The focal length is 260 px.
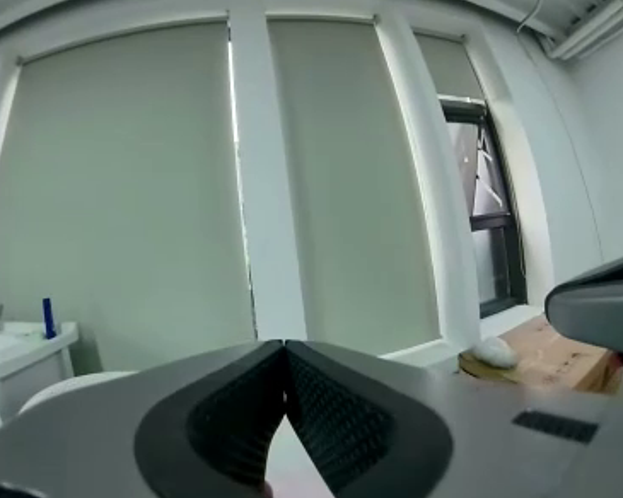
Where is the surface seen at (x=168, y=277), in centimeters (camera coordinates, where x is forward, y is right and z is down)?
(110.0, -66.5, 14.6)

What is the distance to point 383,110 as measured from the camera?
1378mm

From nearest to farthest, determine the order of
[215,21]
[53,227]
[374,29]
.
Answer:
1. [53,227]
2. [215,21]
3. [374,29]

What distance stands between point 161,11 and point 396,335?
7.633ft

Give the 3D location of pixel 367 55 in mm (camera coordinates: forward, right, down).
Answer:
(1380, 395, -1231)

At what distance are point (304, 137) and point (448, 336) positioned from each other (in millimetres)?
1328

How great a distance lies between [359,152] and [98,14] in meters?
1.820

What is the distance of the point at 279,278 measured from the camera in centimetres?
108.2

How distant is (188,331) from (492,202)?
7.056 ft

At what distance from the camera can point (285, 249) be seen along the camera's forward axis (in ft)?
3.587

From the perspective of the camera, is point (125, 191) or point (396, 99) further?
point (396, 99)

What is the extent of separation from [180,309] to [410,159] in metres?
1.461

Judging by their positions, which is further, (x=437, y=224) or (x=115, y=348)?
(x=437, y=224)

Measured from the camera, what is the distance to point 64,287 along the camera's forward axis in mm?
967

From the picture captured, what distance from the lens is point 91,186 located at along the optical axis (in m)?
1.012

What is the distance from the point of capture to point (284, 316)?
1078mm

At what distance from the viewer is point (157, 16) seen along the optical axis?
39.95 inches

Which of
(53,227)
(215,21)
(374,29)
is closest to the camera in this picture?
(53,227)

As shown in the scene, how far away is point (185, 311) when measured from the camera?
3.653 feet

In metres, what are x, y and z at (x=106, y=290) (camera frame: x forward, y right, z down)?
(1.025, -0.977, 0.231)

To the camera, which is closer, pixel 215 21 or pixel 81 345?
pixel 81 345

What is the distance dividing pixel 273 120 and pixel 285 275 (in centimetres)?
72.4

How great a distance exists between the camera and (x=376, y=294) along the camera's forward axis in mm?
1323
